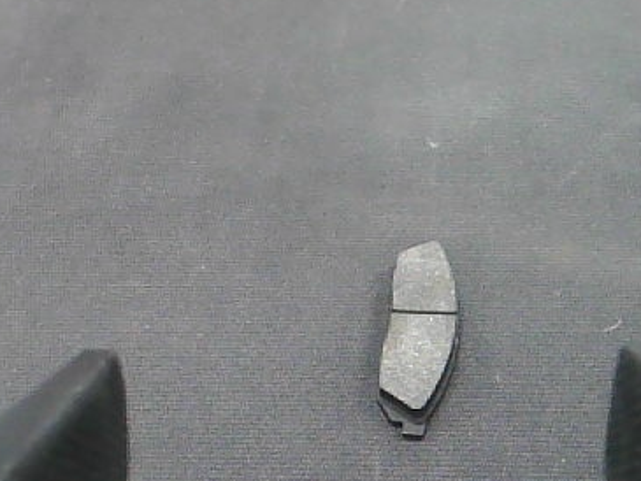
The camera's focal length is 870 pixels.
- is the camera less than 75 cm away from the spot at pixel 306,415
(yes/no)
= yes
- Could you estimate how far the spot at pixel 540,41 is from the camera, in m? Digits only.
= 0.599
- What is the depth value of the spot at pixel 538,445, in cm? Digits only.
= 38.8
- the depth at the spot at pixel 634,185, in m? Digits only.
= 0.491
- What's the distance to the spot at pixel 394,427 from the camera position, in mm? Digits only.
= 401
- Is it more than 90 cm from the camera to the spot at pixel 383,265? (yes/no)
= no
